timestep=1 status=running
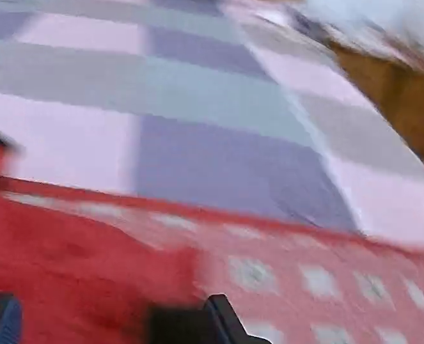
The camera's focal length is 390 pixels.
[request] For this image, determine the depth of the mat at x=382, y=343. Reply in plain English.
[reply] That's 375 mm.
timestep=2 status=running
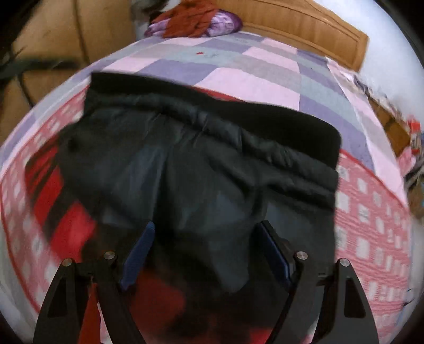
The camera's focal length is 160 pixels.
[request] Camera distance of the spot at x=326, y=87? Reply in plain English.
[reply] The depth is 571 mm.
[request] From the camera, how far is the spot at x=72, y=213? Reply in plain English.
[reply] That's 186 mm.
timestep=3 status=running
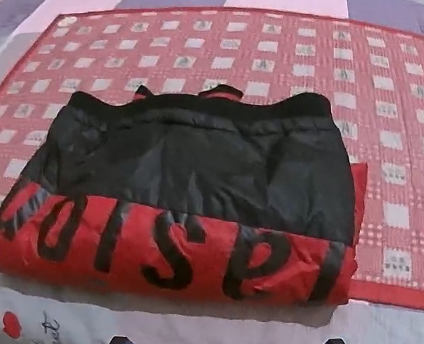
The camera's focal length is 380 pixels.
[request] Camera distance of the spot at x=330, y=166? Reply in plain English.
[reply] That's 453 mm.
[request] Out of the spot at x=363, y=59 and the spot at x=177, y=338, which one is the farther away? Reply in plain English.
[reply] That's the spot at x=363, y=59.
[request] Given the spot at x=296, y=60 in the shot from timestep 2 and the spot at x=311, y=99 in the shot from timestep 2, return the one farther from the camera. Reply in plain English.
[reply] That would be the spot at x=296, y=60 in the shot from timestep 2.
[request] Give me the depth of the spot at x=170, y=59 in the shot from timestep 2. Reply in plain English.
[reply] I'd say 596 mm.
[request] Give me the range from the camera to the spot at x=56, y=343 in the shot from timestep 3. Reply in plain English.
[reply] That's 437 mm.
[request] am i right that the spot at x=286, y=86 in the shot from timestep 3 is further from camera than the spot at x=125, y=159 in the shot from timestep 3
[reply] Yes
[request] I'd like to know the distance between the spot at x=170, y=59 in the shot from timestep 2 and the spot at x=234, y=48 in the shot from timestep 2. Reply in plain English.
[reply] Looks like 429 mm.
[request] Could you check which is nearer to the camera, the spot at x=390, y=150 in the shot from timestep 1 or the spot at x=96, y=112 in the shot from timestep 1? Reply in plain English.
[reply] Going with the spot at x=96, y=112 in the shot from timestep 1.
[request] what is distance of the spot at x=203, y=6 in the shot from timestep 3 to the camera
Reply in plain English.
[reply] Around 923 mm.
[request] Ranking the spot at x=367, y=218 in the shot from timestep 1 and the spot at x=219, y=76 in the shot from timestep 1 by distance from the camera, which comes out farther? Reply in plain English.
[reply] I think the spot at x=219, y=76 in the shot from timestep 1.
